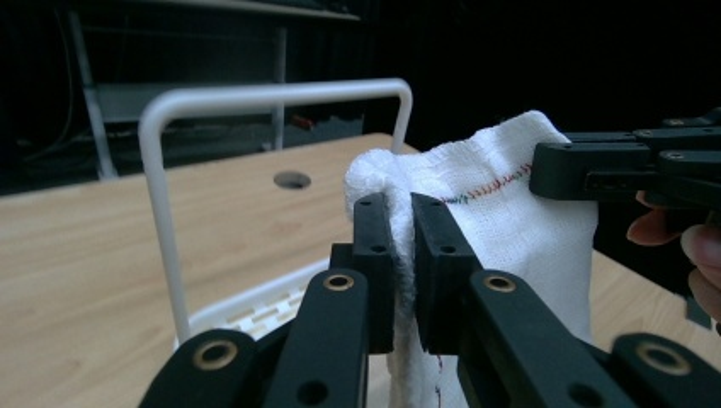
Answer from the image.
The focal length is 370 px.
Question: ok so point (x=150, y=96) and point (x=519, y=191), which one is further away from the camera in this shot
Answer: point (x=150, y=96)

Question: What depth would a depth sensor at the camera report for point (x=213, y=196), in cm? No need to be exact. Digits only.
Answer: 43

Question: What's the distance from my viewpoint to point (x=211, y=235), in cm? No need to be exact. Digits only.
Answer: 37

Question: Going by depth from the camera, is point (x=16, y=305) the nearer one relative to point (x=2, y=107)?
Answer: yes

